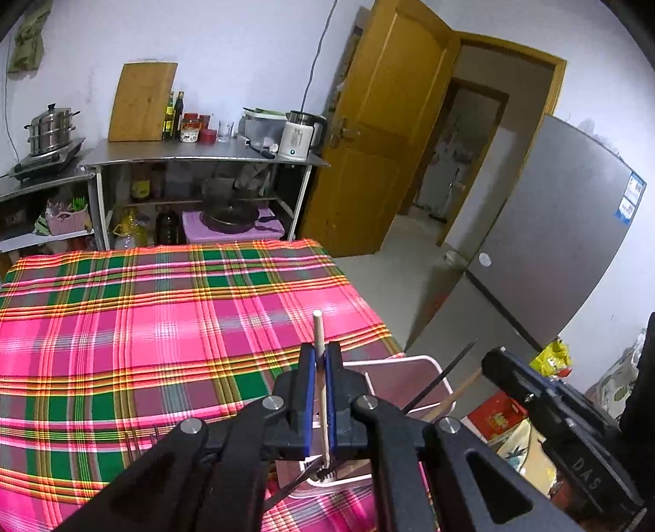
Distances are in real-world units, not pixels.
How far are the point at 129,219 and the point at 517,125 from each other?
3.260 metres

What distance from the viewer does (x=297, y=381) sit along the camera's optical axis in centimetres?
8.6

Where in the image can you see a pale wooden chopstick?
(320, 334)

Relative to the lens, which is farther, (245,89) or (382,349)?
(245,89)

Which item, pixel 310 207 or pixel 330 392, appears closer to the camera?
pixel 330 392

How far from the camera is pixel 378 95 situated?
126.2 cm

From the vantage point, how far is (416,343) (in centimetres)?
125.5

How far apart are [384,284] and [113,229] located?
1.748 metres

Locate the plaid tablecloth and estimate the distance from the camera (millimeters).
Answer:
(150, 330), 302 millimeters

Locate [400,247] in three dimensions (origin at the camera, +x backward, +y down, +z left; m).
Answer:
(-2.483, -0.181, -0.696)

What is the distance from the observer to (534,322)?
2.478ft

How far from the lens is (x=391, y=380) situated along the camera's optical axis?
0.793 feet

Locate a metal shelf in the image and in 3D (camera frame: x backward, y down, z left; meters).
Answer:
(202, 158), at (-0.938, -0.449, 0.505)

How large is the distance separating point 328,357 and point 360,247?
1.967 m

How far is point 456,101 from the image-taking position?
8.536ft

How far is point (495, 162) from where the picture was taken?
2182 mm

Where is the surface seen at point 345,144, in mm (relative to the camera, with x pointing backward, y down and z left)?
(-1376, -678, -103)

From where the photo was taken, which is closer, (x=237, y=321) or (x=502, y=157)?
(x=237, y=321)

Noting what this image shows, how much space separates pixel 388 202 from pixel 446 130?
76.68 inches

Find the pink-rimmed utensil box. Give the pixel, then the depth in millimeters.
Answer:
[413, 365], 241 millimeters

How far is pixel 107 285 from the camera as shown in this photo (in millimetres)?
335
